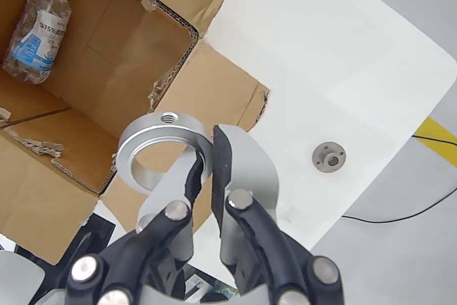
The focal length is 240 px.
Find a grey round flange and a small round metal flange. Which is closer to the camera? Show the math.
Grey round flange: pixel (158, 126), depth ≈ 11.7 cm
Small round metal flange: pixel (329, 156), depth ≈ 40.6 cm
Compare the depths: 11.7 < 40.6
Answer: grey round flange
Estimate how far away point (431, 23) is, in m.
0.850
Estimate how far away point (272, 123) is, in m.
0.421
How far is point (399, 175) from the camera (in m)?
1.056
